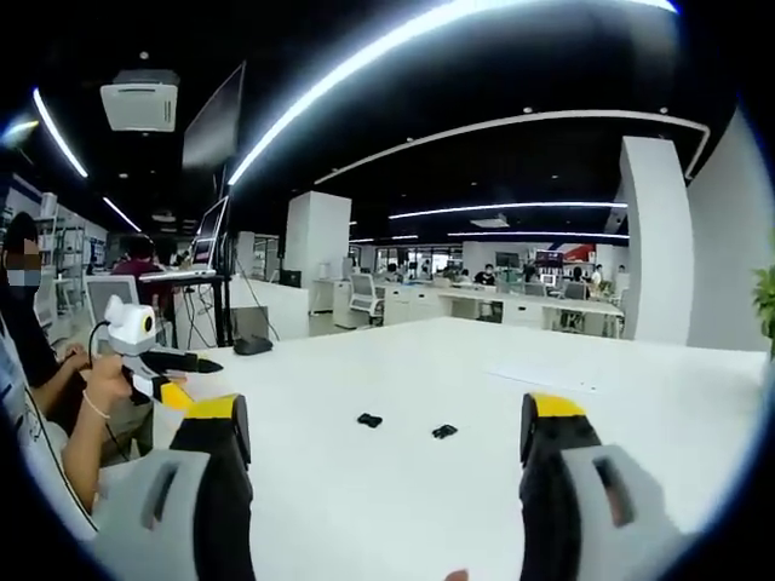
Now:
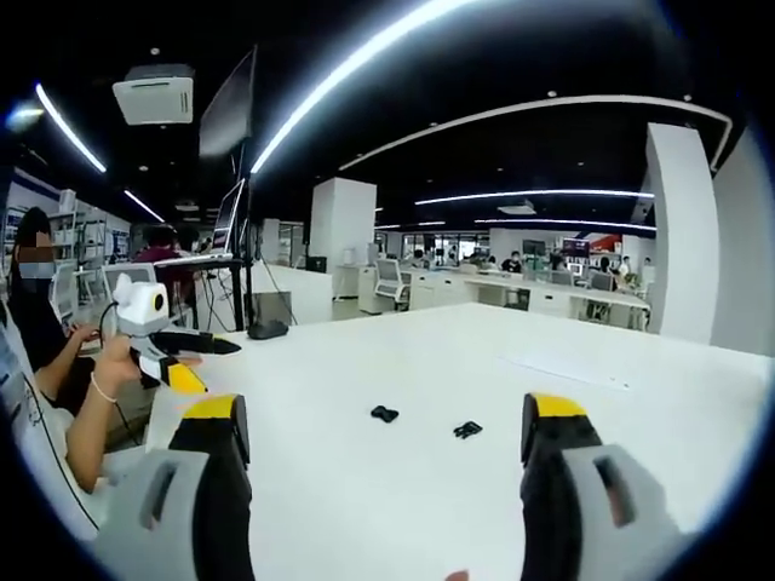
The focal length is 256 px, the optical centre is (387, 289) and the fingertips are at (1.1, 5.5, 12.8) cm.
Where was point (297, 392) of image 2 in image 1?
[286, 404]
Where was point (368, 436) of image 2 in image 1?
[354, 441]
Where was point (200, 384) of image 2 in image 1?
[190, 400]
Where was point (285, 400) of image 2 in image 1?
[276, 411]
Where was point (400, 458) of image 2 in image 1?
[386, 458]
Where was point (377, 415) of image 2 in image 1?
[362, 421]
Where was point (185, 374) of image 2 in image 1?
[176, 392]
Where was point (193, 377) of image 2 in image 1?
[183, 394]
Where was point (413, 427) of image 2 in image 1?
[396, 432]
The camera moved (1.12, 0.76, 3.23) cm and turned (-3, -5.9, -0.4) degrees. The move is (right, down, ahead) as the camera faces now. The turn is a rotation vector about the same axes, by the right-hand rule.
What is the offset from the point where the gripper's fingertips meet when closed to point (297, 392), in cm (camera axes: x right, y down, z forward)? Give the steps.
Same point in image 1: (286, 404)
Lens distortion: too large to triangulate
Estimated depth ≈ 32.5 cm
Right of the camera ≈ -12.8 cm
Down from the camera ≈ 14.7 cm
From the fingertips = (right, down, depth) - fingertips = (-12.8, 14.7, 32.5) - (1.1, 5.5, 12.8) = (-13.9, 9.2, 19.7) cm
Is that point where the fingertips would close? no
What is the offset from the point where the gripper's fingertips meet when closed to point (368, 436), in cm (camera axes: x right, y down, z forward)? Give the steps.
Same point in image 1: (354, 441)
Lens distortion: too large to triangulate
Estimated depth ≈ 24.6 cm
Right of the camera ≈ -2.0 cm
Down from the camera ≈ 16.2 cm
From the fingertips = (right, down, depth) - fingertips = (-2.0, 16.2, 24.6) - (1.1, 5.5, 12.8) = (-3.1, 10.7, 11.8) cm
Is that point where the fingertips would close? no
